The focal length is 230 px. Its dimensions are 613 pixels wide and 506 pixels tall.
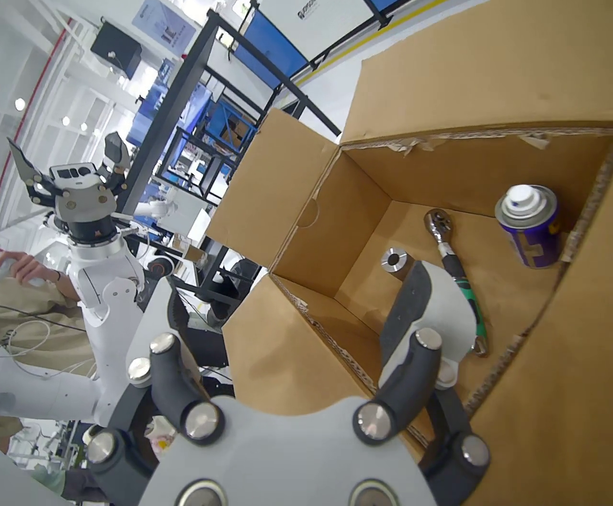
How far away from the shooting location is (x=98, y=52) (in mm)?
2452

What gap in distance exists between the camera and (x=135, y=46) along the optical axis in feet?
8.35

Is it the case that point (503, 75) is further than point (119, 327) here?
No

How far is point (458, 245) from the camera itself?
1.030ft

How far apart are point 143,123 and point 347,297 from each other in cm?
347.9

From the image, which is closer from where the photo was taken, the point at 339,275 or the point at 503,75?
the point at 503,75

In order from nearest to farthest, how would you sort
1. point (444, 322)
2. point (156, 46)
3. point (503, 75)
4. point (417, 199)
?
point (444, 322), point (503, 75), point (417, 199), point (156, 46)

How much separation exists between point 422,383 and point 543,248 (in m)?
0.24

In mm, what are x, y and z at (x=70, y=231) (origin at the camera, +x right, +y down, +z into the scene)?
(-333, -33, 318)

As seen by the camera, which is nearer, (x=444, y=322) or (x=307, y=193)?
(x=444, y=322)

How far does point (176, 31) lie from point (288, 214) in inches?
146.63

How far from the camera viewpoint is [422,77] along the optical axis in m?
0.24

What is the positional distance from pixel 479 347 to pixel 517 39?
0.960 ft

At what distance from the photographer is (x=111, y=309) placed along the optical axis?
0.36 m

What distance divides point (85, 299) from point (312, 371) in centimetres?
37.2

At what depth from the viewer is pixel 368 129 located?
0.30 m

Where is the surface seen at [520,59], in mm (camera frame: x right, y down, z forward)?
(174, -154, 157)

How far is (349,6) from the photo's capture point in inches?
82.80

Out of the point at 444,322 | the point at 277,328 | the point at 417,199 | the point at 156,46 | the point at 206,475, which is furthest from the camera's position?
the point at 156,46

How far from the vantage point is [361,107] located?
320 millimetres

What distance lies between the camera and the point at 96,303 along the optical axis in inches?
13.97

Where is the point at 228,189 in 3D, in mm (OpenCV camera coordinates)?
(-116, -99, 365)

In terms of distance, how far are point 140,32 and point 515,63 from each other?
398.5cm
